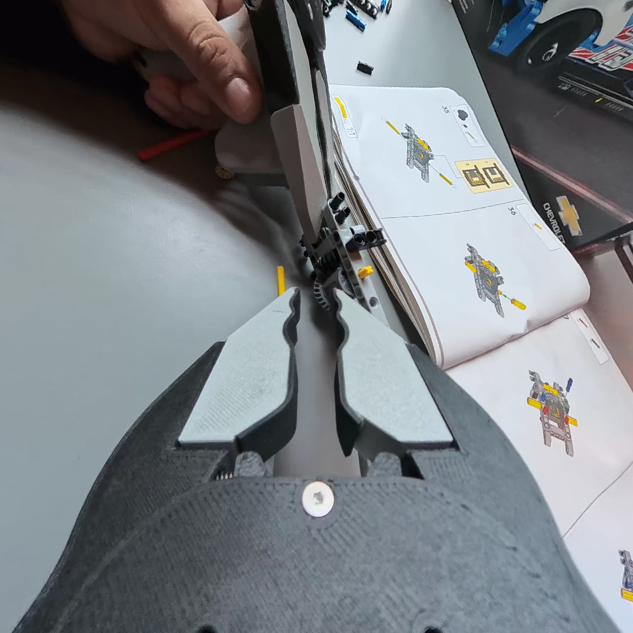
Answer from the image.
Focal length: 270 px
Point (218, 194) or point (246, 20): which one is farther away from the camera?
[A] point (246, 20) [B] point (218, 194)
Answer: [B]
Does point (524, 101) fall at a range of less than 0.67 metres from the camera?
[A] Yes [B] No
Answer: [A]
Of point (507, 412) and point (264, 333), is the latter farther from the camera?
[A] No [B] Yes
Answer: [A]
Tell me how far into the scene point (232, 84) sits, measured from the camera.
[A] 0.13 metres [B] 0.20 metres
Answer: [A]
Give me the range from the camera to point (56, 285).
[A] 0.07 metres [B] 0.14 metres
Answer: [B]
Taking depth into account, what's the distance between point (218, 194) and point (56, 285)?
[A] 0.18 metres [B] 0.11 metres [C] 0.06 metres
Answer: [B]
Roughly how far is point (507, 412) from point (232, 84) in the actual scene?
[A] 0.26 metres [B] 0.39 metres
Answer: [A]
